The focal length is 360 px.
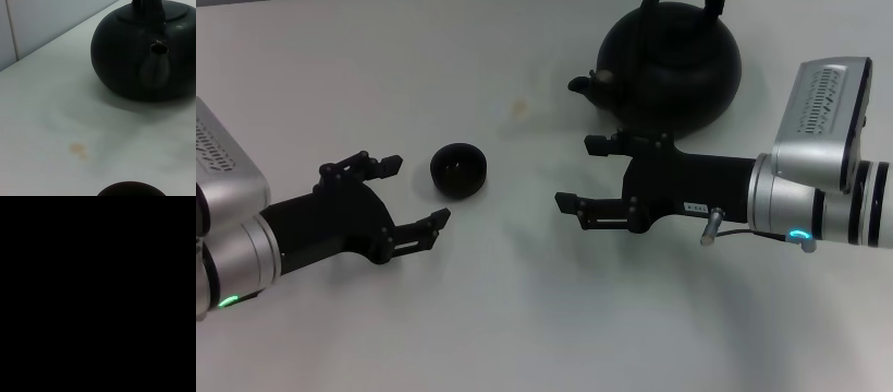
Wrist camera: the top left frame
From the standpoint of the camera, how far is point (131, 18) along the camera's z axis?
1.148ft

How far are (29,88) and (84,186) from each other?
185mm

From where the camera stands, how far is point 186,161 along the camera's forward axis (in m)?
0.309

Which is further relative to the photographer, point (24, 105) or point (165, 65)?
point (24, 105)

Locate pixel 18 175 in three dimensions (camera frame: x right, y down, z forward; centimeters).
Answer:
(-6.8, 6.6, 30.7)

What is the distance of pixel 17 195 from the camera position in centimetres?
28.7

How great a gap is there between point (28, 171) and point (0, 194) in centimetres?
3.1

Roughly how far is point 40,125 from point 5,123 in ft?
0.129

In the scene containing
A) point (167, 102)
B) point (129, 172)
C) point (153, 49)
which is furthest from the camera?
point (167, 102)

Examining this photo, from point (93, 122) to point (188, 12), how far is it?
5.53 inches

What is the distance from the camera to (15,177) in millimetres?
305

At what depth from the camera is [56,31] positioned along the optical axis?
583mm

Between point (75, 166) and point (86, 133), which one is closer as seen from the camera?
point (75, 166)

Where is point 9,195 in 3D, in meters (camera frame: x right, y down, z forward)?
(-0.071, 0.078, 0.289)

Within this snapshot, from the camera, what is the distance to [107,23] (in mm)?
370

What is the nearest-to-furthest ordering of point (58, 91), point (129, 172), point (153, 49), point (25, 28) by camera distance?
point (129, 172) → point (153, 49) → point (58, 91) → point (25, 28)

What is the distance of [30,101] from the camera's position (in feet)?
1.354

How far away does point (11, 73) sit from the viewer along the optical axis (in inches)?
18.90

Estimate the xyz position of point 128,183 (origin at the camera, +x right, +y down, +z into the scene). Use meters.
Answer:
(0.021, 0.059, 0.253)

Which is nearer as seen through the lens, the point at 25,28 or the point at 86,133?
the point at 86,133

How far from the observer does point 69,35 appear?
58.4cm

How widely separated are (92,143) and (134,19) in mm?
124
